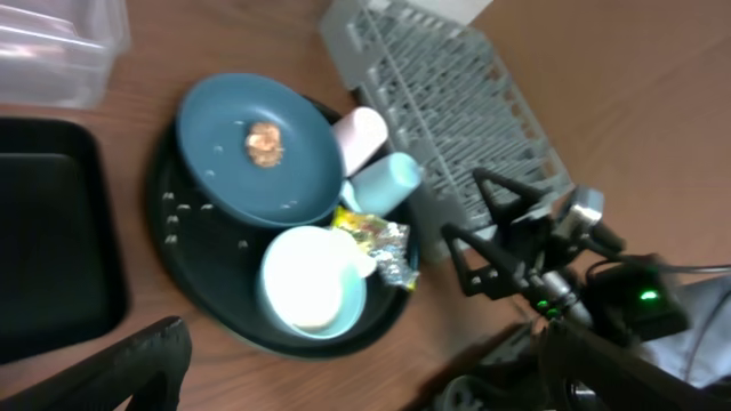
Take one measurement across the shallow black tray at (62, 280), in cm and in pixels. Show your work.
Actual span ≈ 18.0 cm
Opposite edges: (63, 122), (63, 345)
Span in pixels = 345 - 122 = 223 px
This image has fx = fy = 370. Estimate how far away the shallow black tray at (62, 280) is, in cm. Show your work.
Depth = focal length · actual span / span in pixels = 370 · 18.0 / 223 = 29.9 cm
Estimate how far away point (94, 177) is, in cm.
33.1
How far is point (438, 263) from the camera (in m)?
0.597
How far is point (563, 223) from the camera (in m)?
0.340
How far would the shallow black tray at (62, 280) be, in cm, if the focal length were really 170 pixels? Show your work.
Depth = focal length · actual span / span in pixels = 170 · 18.0 / 223 = 13.7 cm
